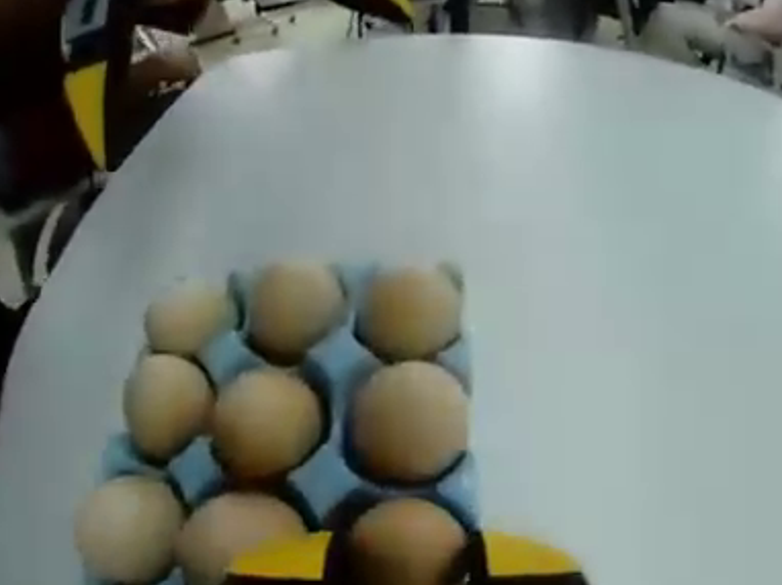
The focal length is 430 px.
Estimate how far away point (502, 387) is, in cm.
18.0
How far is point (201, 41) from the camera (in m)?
2.960
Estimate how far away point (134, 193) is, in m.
0.295
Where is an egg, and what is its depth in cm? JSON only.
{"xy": [408, 430], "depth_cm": 12.4}
